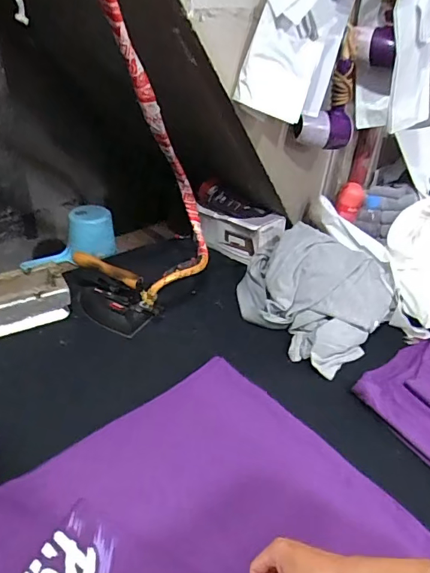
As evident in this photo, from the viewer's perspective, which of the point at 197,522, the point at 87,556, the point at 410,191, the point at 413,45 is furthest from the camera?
the point at 410,191

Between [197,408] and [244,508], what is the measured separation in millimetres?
191

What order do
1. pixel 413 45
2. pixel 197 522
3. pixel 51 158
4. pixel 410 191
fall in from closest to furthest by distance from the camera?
pixel 197 522, pixel 413 45, pixel 410 191, pixel 51 158

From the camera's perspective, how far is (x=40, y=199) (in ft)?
4.91

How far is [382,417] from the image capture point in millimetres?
851

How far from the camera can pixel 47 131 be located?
4.475 feet

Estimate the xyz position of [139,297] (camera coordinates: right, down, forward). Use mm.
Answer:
(-164, 25, 1017)

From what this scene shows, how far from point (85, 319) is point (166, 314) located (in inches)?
7.04

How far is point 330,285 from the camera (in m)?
1.01

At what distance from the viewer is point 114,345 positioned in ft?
3.25

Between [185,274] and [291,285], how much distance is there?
23.1 centimetres

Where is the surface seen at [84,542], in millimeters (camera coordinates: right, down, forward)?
(-175, 344, 622)

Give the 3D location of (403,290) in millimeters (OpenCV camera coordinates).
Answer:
(425, 9, 1050)

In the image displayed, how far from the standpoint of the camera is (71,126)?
1347 millimetres

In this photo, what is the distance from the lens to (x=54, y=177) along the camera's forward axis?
1.50 m

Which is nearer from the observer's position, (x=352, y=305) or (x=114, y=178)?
(x=352, y=305)

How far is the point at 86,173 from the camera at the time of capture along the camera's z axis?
1.54 meters

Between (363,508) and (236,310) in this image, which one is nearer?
(363,508)

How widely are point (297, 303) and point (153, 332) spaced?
1.052ft

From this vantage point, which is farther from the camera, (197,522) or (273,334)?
(273,334)

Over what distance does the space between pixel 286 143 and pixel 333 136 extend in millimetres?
124

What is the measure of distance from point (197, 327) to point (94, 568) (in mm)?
540

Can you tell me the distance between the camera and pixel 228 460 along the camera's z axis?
0.77 m
